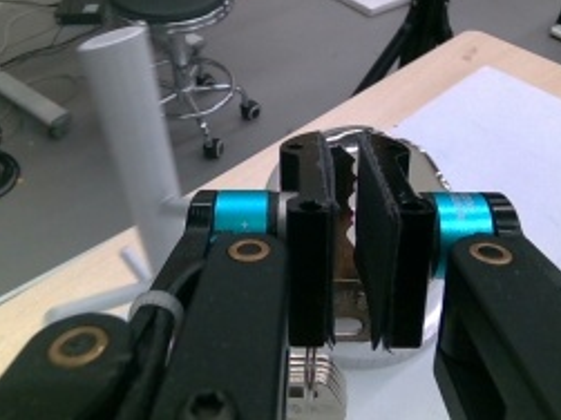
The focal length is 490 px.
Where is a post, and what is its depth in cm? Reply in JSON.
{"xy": [137, 141], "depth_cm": 16.0}
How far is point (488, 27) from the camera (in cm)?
204.6
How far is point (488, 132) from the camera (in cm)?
52.6
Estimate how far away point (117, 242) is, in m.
0.422
